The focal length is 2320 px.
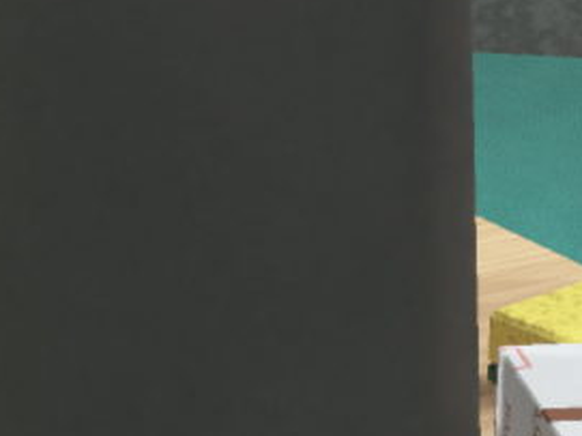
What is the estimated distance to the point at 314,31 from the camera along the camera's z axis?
25.3 centimetres

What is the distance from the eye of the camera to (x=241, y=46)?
9.85 inches

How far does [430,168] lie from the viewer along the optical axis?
0.269m

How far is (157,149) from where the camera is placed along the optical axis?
9.82 inches

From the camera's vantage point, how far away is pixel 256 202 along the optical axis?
254 mm
